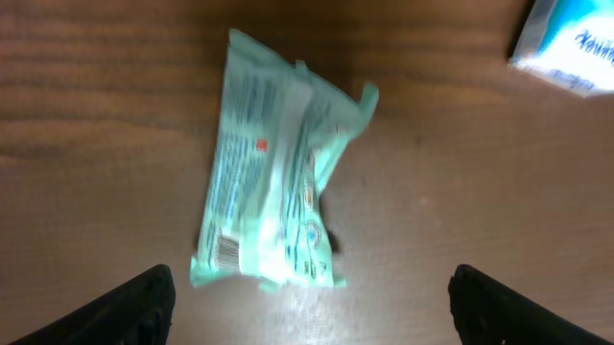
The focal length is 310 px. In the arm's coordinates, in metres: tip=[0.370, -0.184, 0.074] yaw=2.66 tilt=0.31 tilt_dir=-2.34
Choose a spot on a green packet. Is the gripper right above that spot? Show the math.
Green packet: pixel (291, 120)
Where the gripper would land: (296, 223)
Gap right in the picture ≈ -0.002 m
Gap up in the picture ≈ 0.050 m
Picture right, in the arm's axes = (cos(yaw), sin(yaw)) = (cos(2.66), sin(2.66)) = (-0.886, 0.463)
Picture up, in the arm's axes = (-sin(yaw), cos(yaw)) = (-0.463, -0.886)
Move = gap right × picture right + gap up × picture up = -0.002 × (-0.886, 0.463) + 0.050 × (-0.463, -0.886) = (-0.021, -0.045) m
Target = tip + move = (0.370, -0.184) + (-0.021, -0.045) = (0.349, -0.229) m
Distance to move = √((-0.021)² + (-0.045)²) = 0.050 m
Lined up (within 0.02 m)? 0.050 ≥ 0.02, so no
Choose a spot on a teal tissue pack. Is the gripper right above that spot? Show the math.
Teal tissue pack: pixel (563, 52)
Where the gripper would land: (296, 223)
Gap right in the picture ≈ 0.123 m
Gap up in the picture ≈ 0.084 m
Picture right, in the arm's axes = (cos(yaw), sin(yaw)) = (cos(2.66), sin(2.66)) = (-0.886, 0.463)
Picture up, in the arm's axes = (-sin(yaw), cos(yaw)) = (-0.463, -0.886)
Move = gap right × picture right + gap up × picture up = 0.123 × (-0.886, 0.463) + 0.084 × (-0.463, -0.886) = (-0.148, -0.017) m
Target = tip + move = (0.370, -0.184) + (-0.148, -0.017) = (0.222, -0.201) m
Distance to move = √((-0.148)² + (-0.017)²) = 0.149 m
Lined up (within 0.02 m)? 0.149 ≥ 0.02, so no
